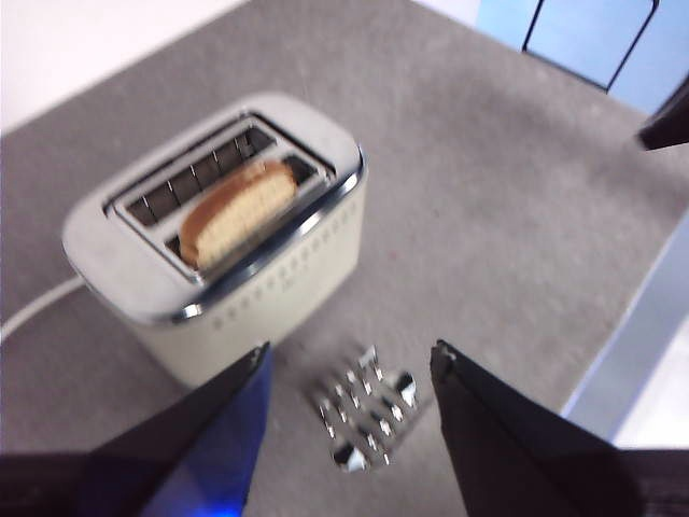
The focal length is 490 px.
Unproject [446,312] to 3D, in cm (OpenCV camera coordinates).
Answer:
(10.9, 6.3, 56.9)

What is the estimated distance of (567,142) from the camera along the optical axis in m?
0.72

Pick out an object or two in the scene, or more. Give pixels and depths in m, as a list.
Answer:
- bread (236,212): 0.363 m
- toaster (256,276): 0.386 m
- rack (364,407): 0.507 m

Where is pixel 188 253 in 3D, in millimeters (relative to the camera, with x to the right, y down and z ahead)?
(-124, -4, 372)

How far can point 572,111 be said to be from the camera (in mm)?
761

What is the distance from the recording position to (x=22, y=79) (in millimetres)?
670

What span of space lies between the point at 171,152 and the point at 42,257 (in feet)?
0.91

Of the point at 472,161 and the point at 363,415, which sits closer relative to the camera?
the point at 363,415

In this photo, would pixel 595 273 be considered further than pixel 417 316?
Yes

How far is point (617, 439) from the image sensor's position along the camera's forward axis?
49.8 cm

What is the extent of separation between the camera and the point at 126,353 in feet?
1.74

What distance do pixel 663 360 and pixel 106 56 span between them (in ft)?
2.83

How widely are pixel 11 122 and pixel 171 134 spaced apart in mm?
225

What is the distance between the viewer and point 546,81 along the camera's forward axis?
799 mm

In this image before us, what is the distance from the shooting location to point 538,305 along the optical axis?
1.896 feet

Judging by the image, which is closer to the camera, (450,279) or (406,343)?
(406,343)

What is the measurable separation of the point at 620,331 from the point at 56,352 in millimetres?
628

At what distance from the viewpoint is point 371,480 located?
1.546 ft
